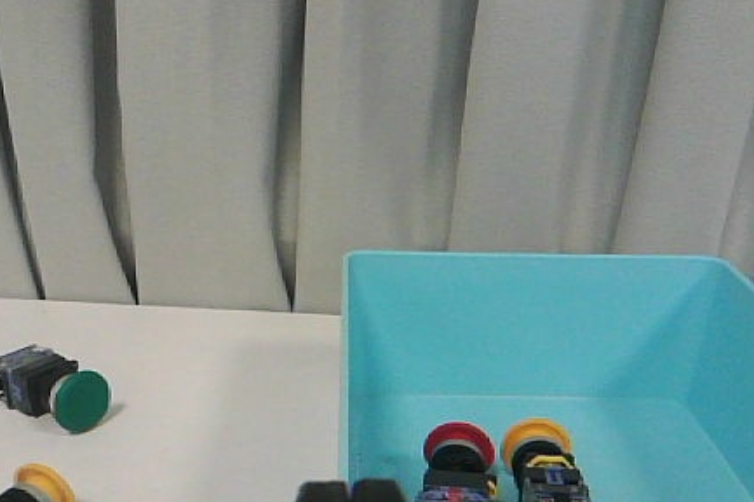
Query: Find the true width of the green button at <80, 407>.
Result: 1.3 in or so.
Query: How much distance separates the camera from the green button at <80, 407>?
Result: The camera is 20.7 in from the green button at <80, 407>.
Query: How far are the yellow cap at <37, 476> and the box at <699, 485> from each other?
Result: Approximately 14.3 in.
